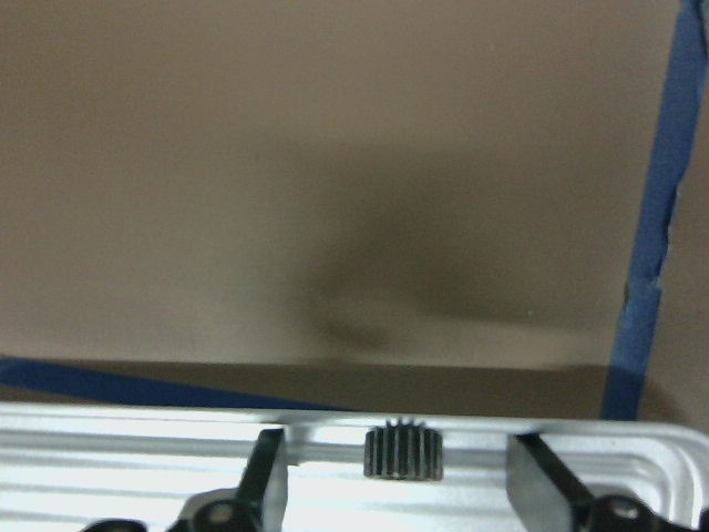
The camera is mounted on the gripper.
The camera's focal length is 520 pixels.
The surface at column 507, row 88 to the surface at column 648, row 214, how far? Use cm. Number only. 5.2
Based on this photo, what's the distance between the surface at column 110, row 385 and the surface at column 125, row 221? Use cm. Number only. 5.4
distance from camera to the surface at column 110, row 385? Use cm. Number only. 16.8
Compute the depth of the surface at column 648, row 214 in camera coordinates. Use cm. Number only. 14.2
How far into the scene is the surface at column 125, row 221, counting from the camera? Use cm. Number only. 15.9
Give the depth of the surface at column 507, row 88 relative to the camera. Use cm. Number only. 14.1
